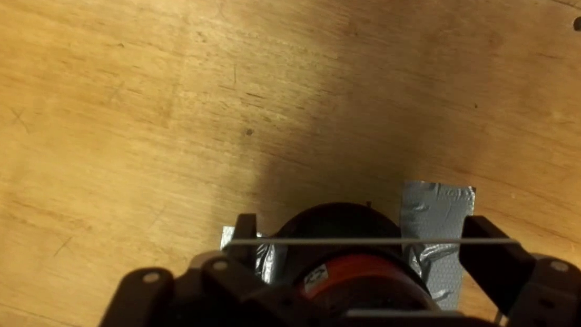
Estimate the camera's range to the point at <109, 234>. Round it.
About 26 cm.

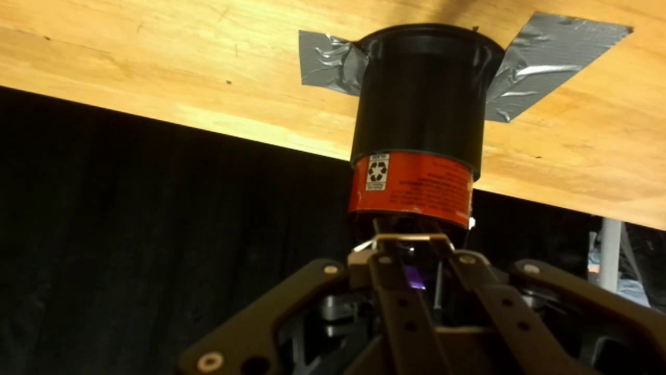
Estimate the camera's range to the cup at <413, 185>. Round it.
About 20 cm.

